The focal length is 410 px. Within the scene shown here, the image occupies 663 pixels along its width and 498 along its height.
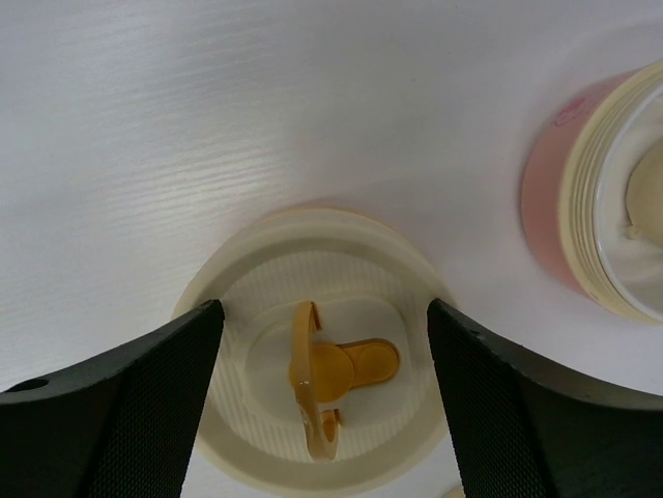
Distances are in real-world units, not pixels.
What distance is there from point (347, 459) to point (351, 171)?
0.13 metres

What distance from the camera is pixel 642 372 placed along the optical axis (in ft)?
0.77

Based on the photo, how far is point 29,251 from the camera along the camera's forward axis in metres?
0.20

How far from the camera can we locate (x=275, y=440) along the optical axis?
159mm

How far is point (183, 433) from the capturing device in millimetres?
112

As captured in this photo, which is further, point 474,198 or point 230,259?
point 474,198

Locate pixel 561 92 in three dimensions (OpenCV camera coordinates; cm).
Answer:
(11.4, -7.9, 19.8)

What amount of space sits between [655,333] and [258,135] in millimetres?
245

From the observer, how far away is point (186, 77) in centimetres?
18.7

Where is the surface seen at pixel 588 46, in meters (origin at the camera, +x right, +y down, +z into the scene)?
(0.125, -0.100, 0.195)

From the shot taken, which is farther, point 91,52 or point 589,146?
point 91,52

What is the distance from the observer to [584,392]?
0.07 meters

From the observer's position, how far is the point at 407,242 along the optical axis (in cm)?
20.9

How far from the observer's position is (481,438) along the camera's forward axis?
3.86 inches

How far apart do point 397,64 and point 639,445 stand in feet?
0.59

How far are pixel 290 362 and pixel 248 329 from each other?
2.0cm

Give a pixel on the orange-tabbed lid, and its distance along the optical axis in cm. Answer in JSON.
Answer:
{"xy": [259, 291], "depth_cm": 14.8}

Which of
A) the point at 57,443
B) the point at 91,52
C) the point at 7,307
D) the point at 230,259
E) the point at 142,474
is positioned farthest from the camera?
the point at 7,307
